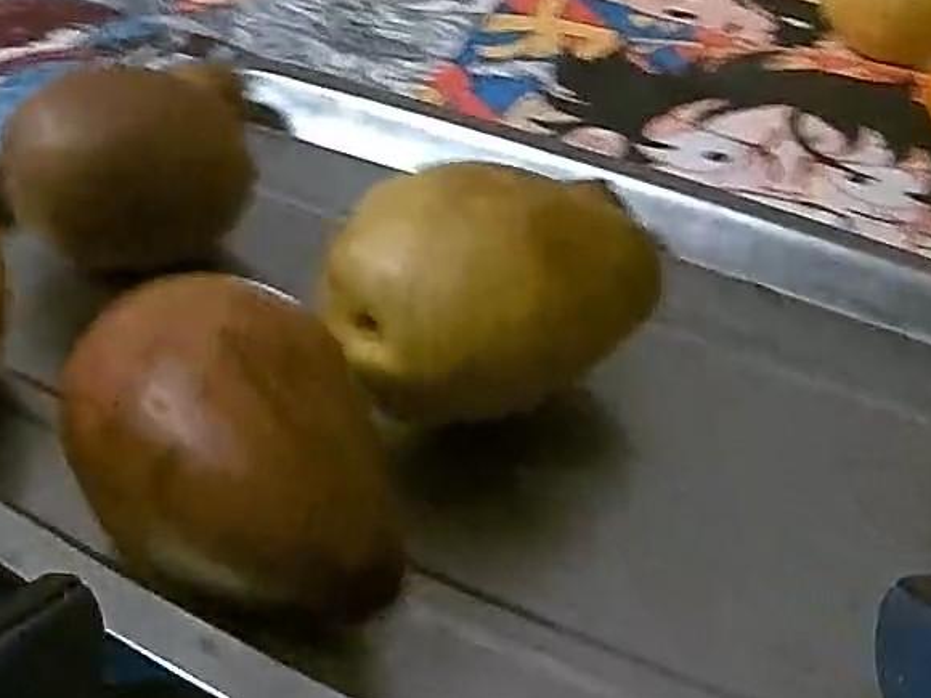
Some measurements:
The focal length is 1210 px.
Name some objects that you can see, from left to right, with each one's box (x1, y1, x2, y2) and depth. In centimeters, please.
1. round brown fruit: [0, 64, 255, 274]; 26.9 cm
2. round brown fruit: [59, 273, 406, 623]; 18.4 cm
3. round yellow fruit: [316, 162, 663, 427]; 22.7 cm

